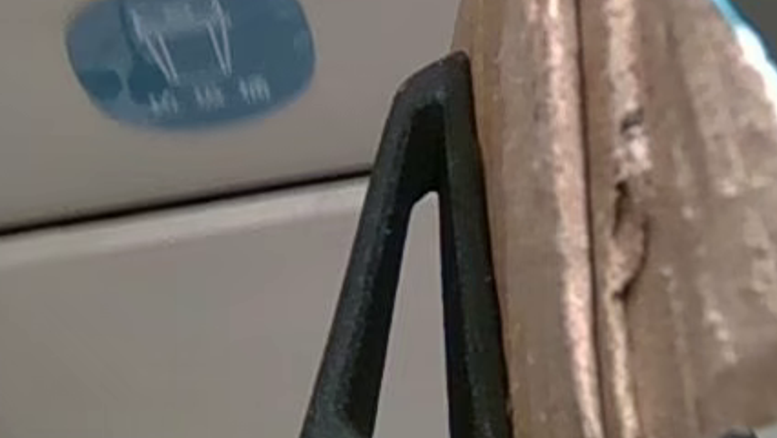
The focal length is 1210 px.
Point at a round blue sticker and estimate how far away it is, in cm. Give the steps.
Location: (190, 48)
Edge pixels: (73, 66), (309, 32)
Apparent span = √((309 − 73)² + (66 − 32)²) = 238 px
Physical span ≈ 9.9 cm
Depth = focal length × physical span ÷ apparent span = 1210 × 9.9 ÷ 238 = 50.3 cm
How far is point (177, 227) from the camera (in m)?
0.576
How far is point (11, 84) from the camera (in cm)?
50.0
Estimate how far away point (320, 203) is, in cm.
57.8
